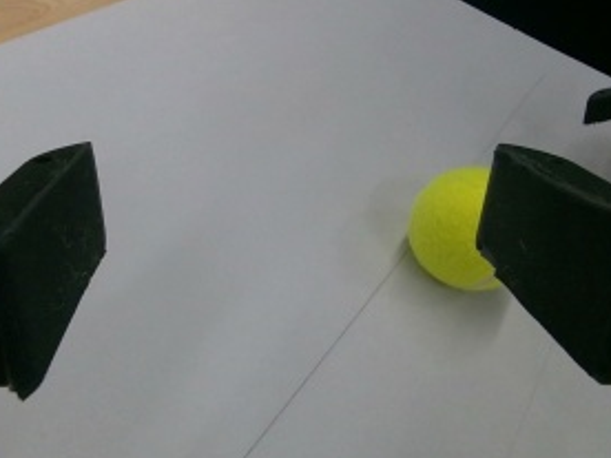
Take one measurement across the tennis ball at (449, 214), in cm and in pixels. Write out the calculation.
Actual span ≈ 5.9 cm
Edges: (445, 173), (456, 285)
Span in the image = √((456 − 445)² + (285 − 173)²) = 113 px
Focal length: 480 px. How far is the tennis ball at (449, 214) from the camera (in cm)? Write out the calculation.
Distance from the camera = focal length × actual span ÷ span in the image = 480 × 5.9 ÷ 113 = 25.1 cm
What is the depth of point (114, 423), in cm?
19.9
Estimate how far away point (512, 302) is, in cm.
27.8
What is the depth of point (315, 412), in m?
0.22
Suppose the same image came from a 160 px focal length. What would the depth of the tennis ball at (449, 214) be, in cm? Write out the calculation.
Distance from the camera = focal length × actual span ÷ span in the image = 160 × 5.9 ÷ 113 = 8.4 cm
